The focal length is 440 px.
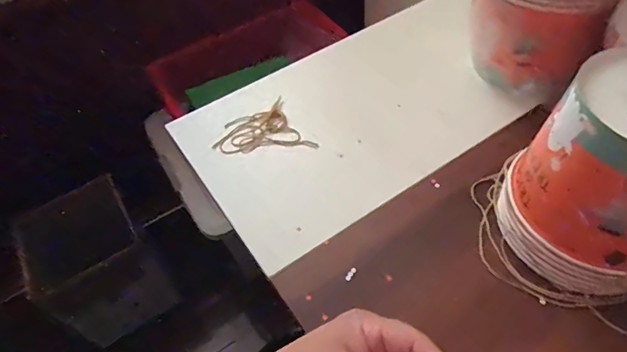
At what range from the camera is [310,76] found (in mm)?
646

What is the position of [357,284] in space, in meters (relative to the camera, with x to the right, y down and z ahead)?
(0.045, 0.112, 0.458)

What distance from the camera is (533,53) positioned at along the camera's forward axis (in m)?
0.540

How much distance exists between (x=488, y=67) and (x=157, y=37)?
713 millimetres

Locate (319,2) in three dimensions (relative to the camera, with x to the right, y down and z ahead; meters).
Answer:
(0.016, -0.490, 1.252)

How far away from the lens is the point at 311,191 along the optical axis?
0.528 m

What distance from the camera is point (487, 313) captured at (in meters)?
0.438

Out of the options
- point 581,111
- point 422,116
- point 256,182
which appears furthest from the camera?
point 422,116

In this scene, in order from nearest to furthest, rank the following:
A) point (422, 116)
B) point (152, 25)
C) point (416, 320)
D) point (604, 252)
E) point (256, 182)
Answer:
point (604, 252) → point (416, 320) → point (256, 182) → point (422, 116) → point (152, 25)

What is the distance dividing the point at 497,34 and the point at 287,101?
28.5cm

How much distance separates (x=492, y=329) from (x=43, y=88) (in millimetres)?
727

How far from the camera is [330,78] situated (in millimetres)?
642

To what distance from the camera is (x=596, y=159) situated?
344 mm

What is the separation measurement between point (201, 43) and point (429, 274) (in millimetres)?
835

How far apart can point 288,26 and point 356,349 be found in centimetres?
109.9

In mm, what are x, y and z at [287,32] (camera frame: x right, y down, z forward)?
(-74, -400, 1233)

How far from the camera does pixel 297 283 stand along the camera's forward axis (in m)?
0.458

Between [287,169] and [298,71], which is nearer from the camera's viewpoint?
[287,169]

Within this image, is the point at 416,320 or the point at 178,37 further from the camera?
the point at 178,37

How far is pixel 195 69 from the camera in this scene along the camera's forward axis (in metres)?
1.100

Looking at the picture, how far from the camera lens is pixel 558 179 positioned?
383 mm

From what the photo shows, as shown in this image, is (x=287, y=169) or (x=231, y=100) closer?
(x=287, y=169)

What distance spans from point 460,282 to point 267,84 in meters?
0.374
